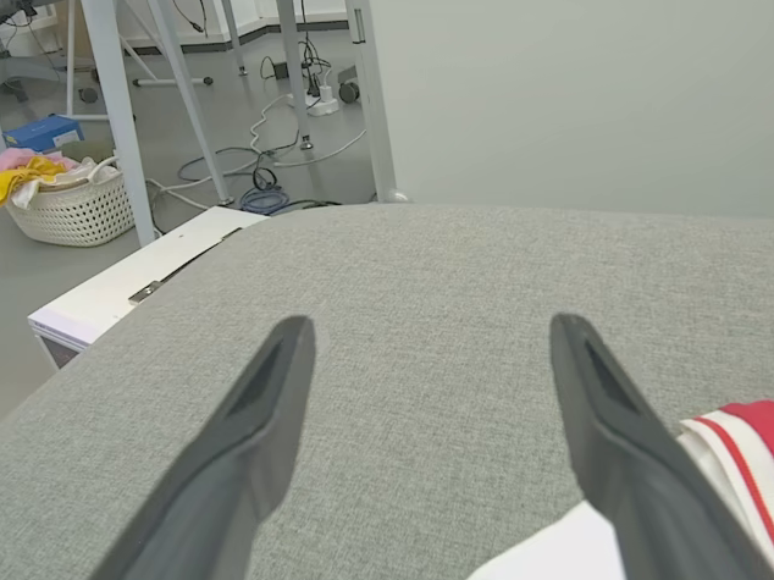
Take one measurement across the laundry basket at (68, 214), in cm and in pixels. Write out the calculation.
Physical size ≈ 12.9 cm
Edges: (64, 188), (74, 246)
Apparent size = √((74 - 64)² + (246 - 188)²) = 59 px
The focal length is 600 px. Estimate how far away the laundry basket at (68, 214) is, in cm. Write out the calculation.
Distance from the camera = focal length · physical size / apparent size = 600 · 12.9 / 59 = 131.2 cm
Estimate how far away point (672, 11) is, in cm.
52.1
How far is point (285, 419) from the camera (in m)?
0.085
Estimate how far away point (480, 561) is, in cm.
19.9
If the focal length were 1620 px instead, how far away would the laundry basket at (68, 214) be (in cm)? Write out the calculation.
Distance from the camera = focal length · physical size / apparent size = 1620 · 12.9 / 59 = 354.2 cm
